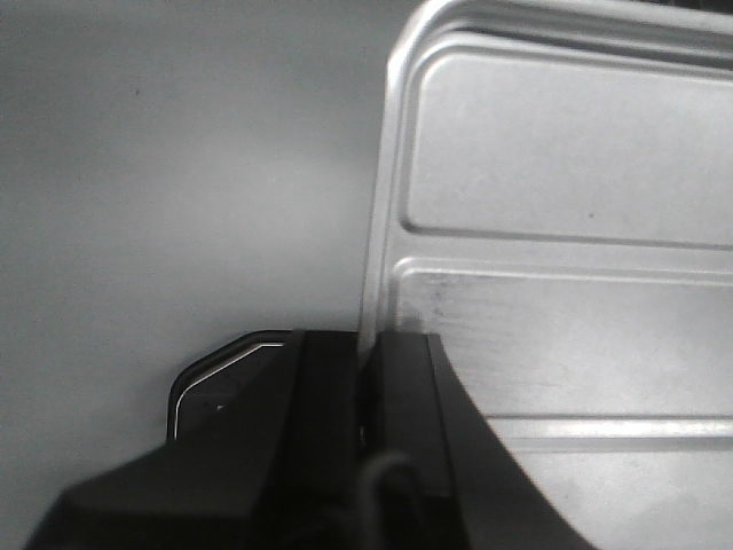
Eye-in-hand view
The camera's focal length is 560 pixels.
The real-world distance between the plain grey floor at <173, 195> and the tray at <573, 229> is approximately 90.0 cm.
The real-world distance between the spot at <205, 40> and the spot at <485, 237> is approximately 92.8 cm.
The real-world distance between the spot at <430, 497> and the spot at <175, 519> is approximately 3.2 cm.
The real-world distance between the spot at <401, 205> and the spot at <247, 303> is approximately 90.6 cm.
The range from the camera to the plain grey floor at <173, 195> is 96.5 cm.
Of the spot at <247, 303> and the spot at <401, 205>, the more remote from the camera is the spot at <247, 303>.
